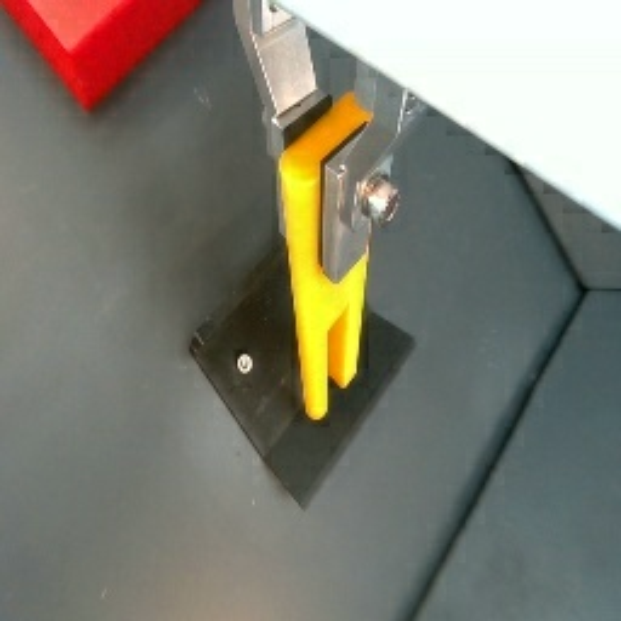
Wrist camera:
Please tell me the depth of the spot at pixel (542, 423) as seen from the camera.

32.9 centimetres

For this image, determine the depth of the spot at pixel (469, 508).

31.9 centimetres

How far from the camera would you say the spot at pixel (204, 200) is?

27.5 centimetres

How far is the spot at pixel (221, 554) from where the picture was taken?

25.1 centimetres

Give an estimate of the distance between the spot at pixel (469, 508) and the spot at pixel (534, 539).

4.9 centimetres

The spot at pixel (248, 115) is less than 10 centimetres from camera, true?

No

